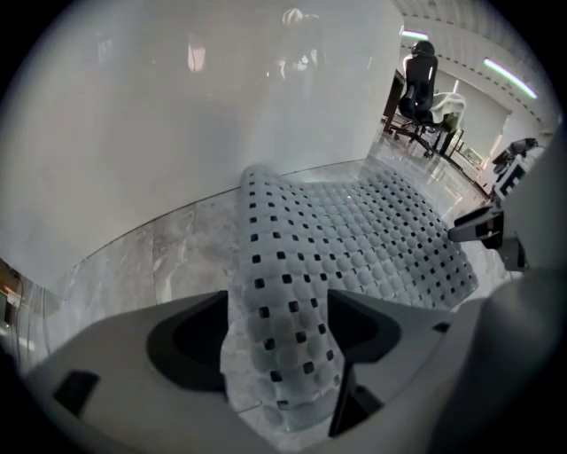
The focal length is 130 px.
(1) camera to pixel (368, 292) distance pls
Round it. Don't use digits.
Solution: Fifteen centimetres.
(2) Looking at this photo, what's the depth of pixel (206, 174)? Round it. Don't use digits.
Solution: Twenty-two centimetres.
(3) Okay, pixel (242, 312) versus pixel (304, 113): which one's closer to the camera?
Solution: Pixel (242, 312).
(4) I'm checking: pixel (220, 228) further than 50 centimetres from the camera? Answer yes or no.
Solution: No.
